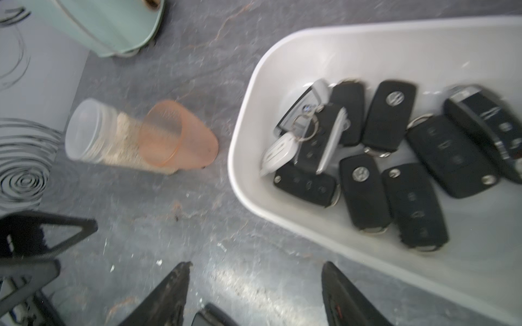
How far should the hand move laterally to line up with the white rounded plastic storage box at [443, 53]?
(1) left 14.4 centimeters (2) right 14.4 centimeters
(2) right 14.4 centimeters
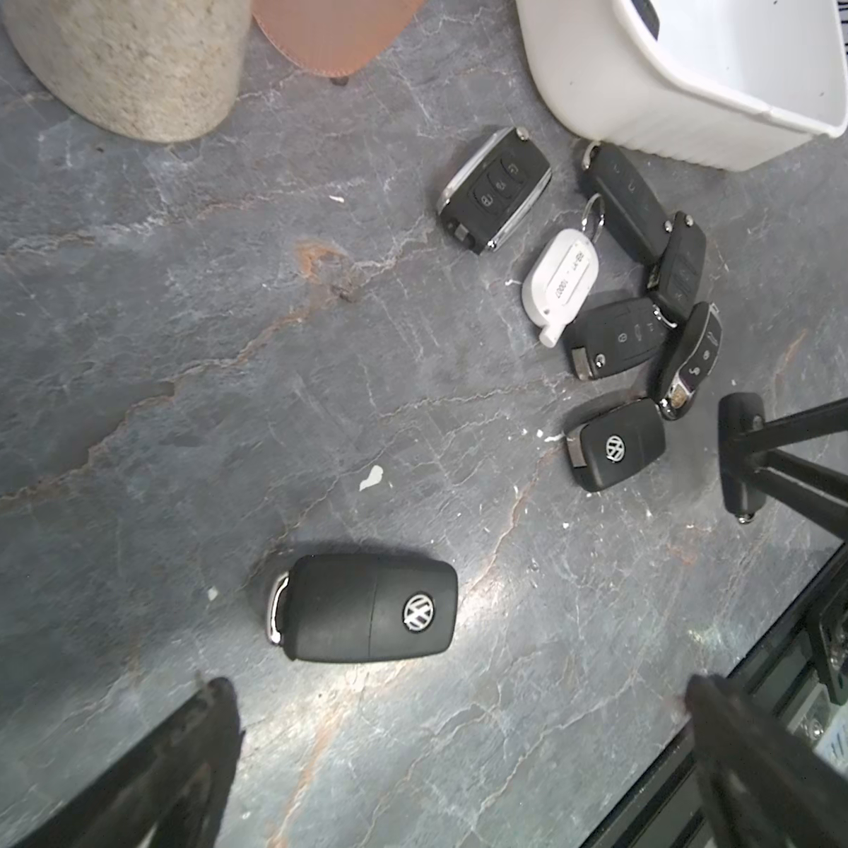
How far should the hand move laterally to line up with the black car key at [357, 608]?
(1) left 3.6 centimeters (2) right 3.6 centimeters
(1) left 3.6 centimeters
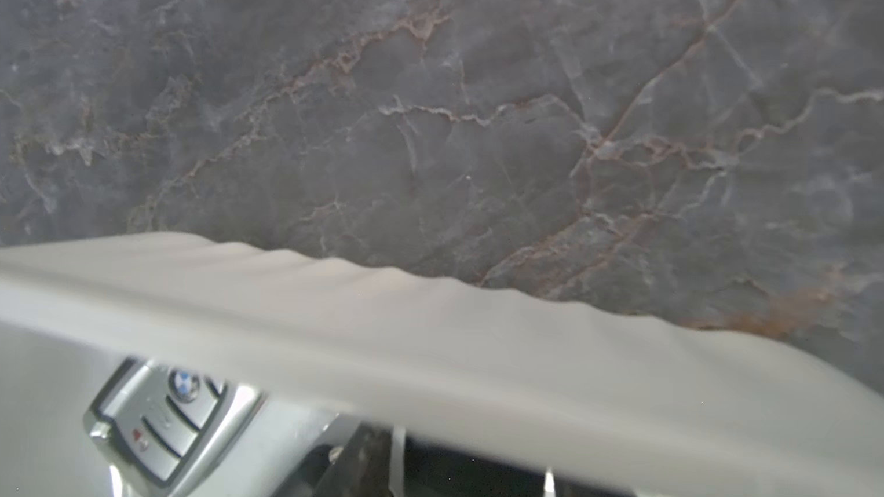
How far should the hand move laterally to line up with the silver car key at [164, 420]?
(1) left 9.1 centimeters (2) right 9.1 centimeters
(1) left 9.1 centimeters
